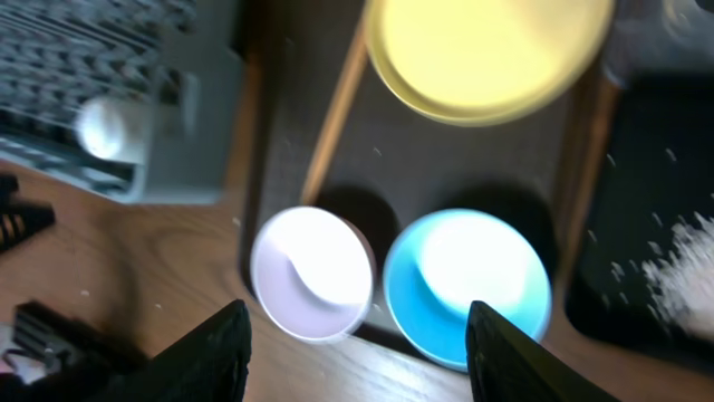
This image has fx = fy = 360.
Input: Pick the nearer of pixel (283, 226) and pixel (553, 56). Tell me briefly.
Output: I'd say pixel (553, 56).
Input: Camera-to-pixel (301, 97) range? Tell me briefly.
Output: It's roughly 37.3 centimetres from the lens.
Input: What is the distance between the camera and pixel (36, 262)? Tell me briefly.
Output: Maybe 55.5 centimetres.
